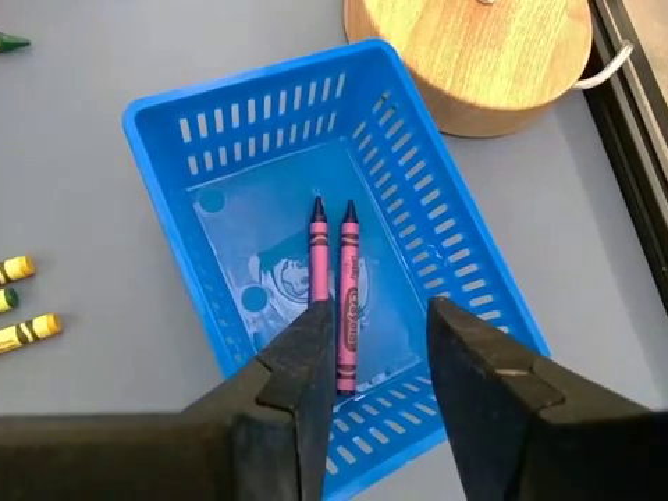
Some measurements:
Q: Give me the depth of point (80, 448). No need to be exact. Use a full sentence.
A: Point (80, 448) lies at roughly 4 cm from the camera.
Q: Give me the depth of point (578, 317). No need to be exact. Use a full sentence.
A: Point (578, 317) lies at roughly 25 cm from the camera.
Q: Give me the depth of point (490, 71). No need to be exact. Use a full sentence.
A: Point (490, 71) lies at roughly 23 cm from the camera.
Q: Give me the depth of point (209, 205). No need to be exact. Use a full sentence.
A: Point (209, 205) lies at roughly 21 cm from the camera.
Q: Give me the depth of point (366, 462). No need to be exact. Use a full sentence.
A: Point (366, 462) lies at roughly 15 cm from the camera.
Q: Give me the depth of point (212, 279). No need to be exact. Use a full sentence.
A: Point (212, 279) lies at roughly 19 cm from the camera.
